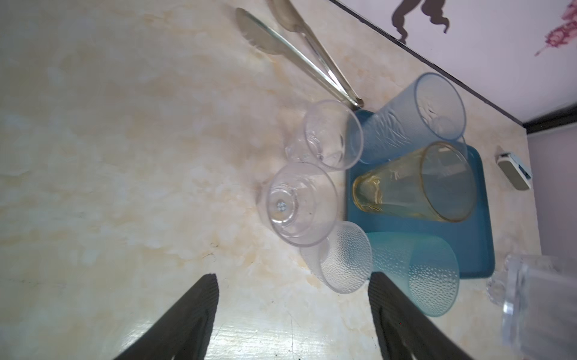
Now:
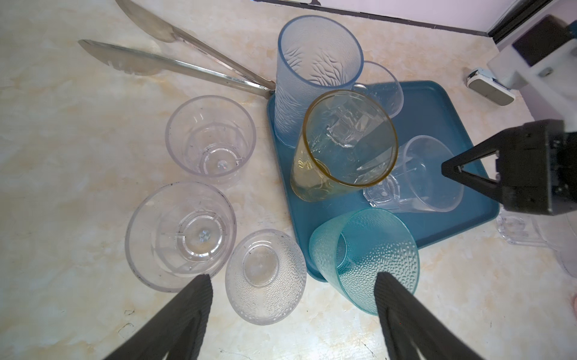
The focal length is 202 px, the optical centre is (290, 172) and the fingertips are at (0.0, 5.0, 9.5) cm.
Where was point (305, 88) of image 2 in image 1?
[423, 132]
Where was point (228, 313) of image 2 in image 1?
[283, 275]
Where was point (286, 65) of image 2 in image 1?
[417, 109]
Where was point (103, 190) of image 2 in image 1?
[214, 137]
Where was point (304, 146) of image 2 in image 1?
[417, 177]
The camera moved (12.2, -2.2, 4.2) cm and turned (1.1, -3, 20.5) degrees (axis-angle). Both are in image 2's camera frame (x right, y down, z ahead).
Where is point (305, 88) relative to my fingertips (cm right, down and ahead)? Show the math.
Same point in image 1: (423, 132)
Lens distortion: small
With the camera's turn undone = (423, 132) rotated by (-1.1, 3, -20.5) degrees = (415, 88)
Shift in x = 415 - 305 = 110 px
Pixels from centre = 415 - 290 = 125 px
Depth = (focal length * move right - pixels from centre * move ahead) / shift = (202 * 12.2 - 125 * 4.2) / 110 = (2464.4 - 525) / 110 = 1939.4 / 110 = 17.6 cm
Right of the camera ~ 1.2 cm
Down from the camera ~ -6.8 cm
Offset = (right, down, depth) - fingertips = (1.2, -6.8, 17.6) - (0.0, 5.0, 9.5) = (1.2, -11.8, 8.1) cm
Between the fingers? no
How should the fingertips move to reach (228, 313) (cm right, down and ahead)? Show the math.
Same point in image 1: (283, 275)
Lens distortion: small
With the camera's turn undone = (283, 275) rotated by (-1.1, 3, -20.5) degrees = (331, 274)
Shift in x = 331 - 228 = 103 px
Pixels from centre = 331 - 290 = 41 px
Depth = (focal length * move right - pixels from centre * move ahead) / shift = (202 * 12.2 - 41 * 4.2) / 103 = (2464.4 - 172.2) / 103 = 2292.2 / 103 = 22.3 cm
Right of the camera ~ -6.9 cm
Down from the camera ~ 14.7 cm
Offset = (right, down, depth) - fingertips = (-6.9, 14.7, 22.3) - (0.0, 5.0, 9.5) = (-6.9, 9.7, 12.8) cm
Between the fingers? no
